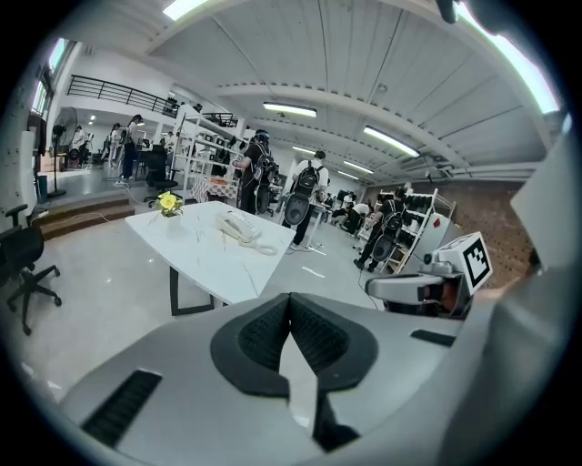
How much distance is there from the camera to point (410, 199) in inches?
104.91

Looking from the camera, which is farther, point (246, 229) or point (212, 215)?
point (212, 215)

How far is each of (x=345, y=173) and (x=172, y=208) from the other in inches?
221.66

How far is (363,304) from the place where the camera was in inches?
58.80

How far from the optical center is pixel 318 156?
6.709 ft

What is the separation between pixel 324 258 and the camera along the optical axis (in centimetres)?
235.7

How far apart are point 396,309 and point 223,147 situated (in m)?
3.876

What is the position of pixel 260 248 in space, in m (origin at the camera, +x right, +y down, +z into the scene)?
(-0.130, 0.082, 0.595)

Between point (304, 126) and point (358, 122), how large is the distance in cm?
183.5

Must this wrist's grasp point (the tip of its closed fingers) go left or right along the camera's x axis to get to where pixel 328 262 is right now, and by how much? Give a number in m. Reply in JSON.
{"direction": "right", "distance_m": 0.660}

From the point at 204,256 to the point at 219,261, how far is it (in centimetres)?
6.1

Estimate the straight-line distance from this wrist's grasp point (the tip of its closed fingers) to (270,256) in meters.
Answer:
0.476

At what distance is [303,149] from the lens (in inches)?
185.89

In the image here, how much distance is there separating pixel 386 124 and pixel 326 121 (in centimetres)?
153.6

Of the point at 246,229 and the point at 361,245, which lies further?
the point at 361,245

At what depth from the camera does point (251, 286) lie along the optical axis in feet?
1.254

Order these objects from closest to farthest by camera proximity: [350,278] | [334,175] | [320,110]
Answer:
1. [350,278]
2. [320,110]
3. [334,175]

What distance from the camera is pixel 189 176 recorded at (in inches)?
92.79

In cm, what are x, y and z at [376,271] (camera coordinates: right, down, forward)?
(177.8, 87.2, 249.9)

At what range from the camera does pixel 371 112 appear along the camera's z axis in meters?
1.794

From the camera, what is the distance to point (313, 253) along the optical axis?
2.419 meters

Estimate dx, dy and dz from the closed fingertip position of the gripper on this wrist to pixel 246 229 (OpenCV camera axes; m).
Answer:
(-0.207, -0.052, 0.508)

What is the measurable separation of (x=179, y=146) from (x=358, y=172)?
5.649m

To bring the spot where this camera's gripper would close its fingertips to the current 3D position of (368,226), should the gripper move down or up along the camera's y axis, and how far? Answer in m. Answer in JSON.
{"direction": "up", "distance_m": 0.119}

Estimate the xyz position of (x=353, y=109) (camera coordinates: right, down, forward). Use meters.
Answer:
(1.217, -2.306, 1.994)

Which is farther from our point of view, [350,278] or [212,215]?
[350,278]

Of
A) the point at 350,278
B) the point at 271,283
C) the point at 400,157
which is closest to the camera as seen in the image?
the point at 271,283
